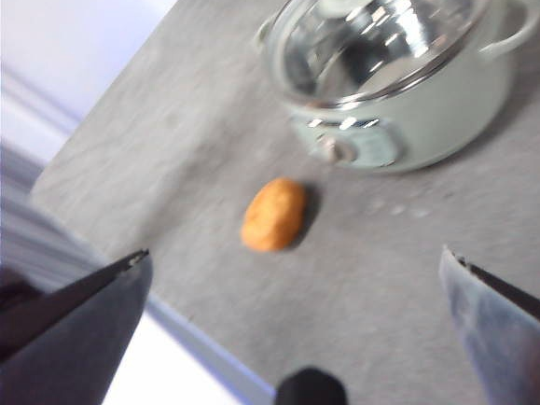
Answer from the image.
If I want the fingers aimed exactly at the lid at 374,22, how do I shift them without going forward? Give it in mm.

84 to the right; 65 up

Tell me how far into the scene the orange-brown potato at 272,223 sits, measured from the camera. Give it in mm. Digits only.

454

How far forward until the jaws are level with the lid at 374,22? Give it in mm. Digits only.

430

